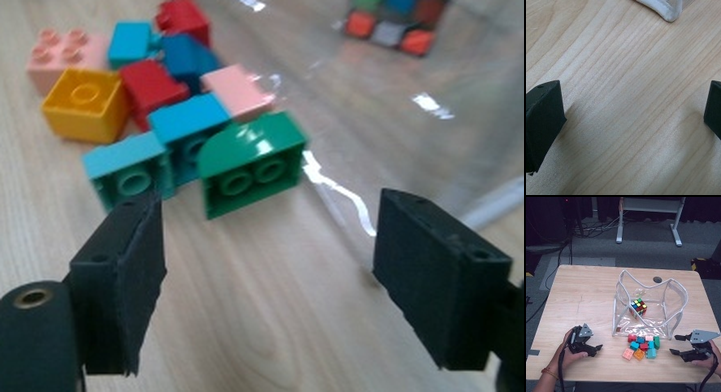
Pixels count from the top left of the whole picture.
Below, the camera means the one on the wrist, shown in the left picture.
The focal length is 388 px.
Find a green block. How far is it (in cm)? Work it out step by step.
Pixel: (253, 164)
Opposite edges: (201, 180), (305, 139)
Apparent span = √((305 - 201)² + (180 - 139)²) = 112 px
Actual span ≈ 4.6 cm
Depth = focal length × actual span / apparent span = 388 × 4.6 / 112 = 15.9 cm
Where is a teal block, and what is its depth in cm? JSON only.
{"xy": [131, 176], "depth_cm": 15.8}
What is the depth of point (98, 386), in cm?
13.3
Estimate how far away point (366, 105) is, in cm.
21.8
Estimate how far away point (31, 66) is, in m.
0.20
